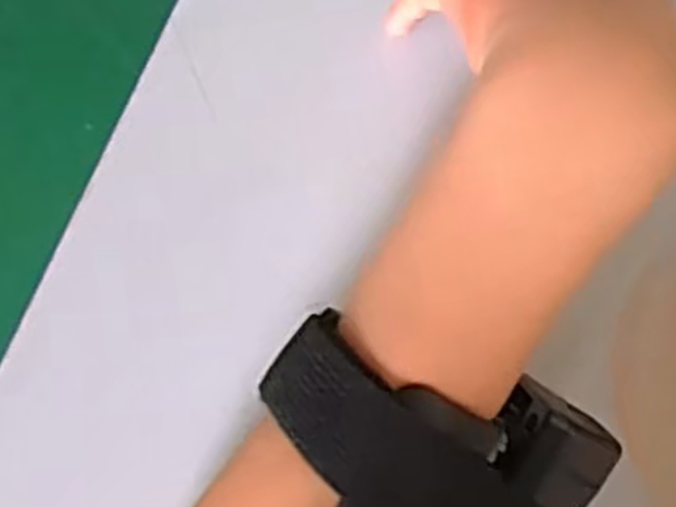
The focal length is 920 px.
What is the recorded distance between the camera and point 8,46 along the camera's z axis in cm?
114.7

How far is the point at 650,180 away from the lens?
0.650ft

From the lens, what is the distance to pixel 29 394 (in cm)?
29.6

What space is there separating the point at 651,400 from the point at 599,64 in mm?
122

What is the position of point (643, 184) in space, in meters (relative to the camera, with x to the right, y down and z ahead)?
(0.067, -0.015, 0.198)

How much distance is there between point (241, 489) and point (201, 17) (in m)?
0.18

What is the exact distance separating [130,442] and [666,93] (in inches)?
8.52

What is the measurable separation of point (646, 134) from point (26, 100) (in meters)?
1.06

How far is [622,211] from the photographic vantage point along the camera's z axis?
19.8 cm

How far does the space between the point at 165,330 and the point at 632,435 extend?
160mm

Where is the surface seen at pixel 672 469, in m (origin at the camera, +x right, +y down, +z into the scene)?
(0.098, 0.063, 0.273)

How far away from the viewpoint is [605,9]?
0.666 feet

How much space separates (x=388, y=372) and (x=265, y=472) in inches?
1.61

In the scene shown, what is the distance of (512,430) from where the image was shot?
22.9cm

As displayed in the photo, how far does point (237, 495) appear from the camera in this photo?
0.21 m

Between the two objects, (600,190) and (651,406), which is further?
(651,406)

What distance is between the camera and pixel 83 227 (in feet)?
1.00

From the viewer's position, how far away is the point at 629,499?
0.27m

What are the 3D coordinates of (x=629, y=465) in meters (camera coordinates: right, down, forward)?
(0.086, 0.062, 0.274)
